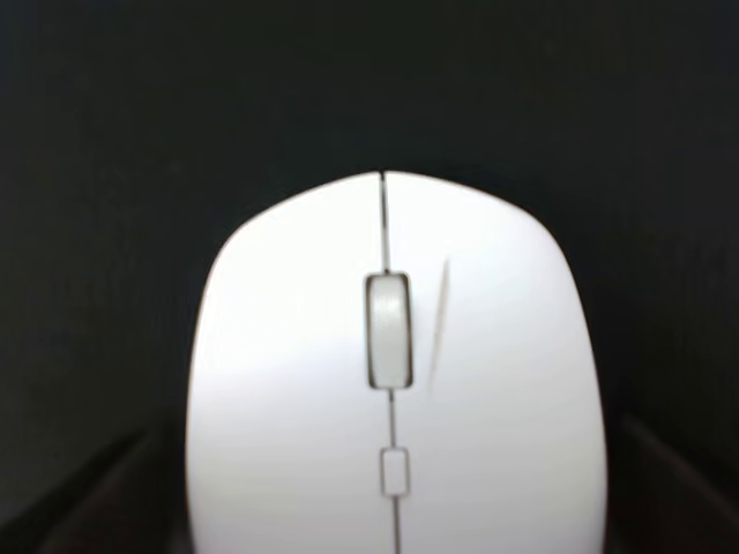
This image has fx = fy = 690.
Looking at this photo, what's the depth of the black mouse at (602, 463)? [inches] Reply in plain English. I don't see a black mouse.
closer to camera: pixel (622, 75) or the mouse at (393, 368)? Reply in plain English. Between pixel (622, 75) and the mouse at (393, 368), the one closer to the camera is the mouse at (393, 368).
